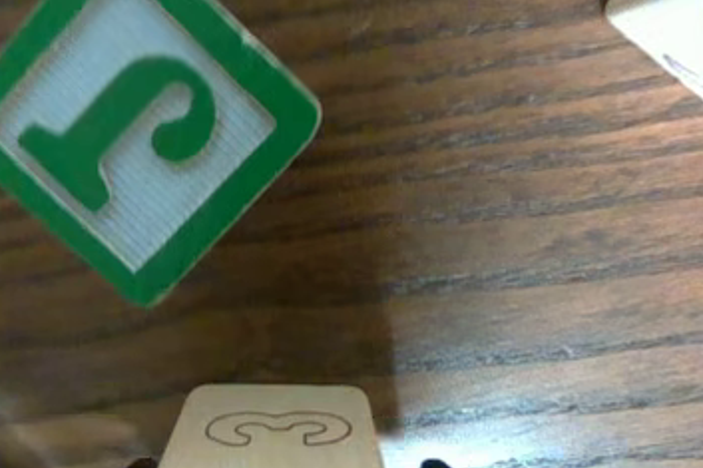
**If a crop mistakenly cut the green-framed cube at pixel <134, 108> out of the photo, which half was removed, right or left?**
Left.

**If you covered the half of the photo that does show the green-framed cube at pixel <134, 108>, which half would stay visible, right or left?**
Right.

